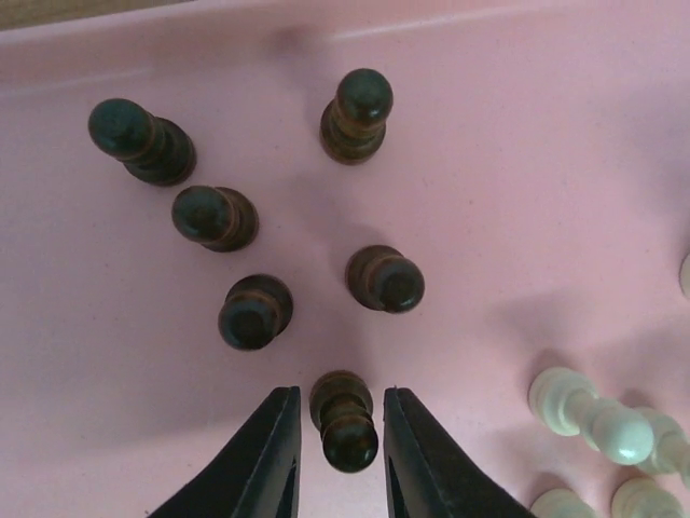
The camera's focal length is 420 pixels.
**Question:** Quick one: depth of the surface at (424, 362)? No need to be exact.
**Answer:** about 4 in

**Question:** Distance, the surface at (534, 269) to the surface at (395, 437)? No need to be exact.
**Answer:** about 2 in

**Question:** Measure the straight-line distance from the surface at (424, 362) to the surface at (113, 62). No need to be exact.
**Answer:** about 4 in

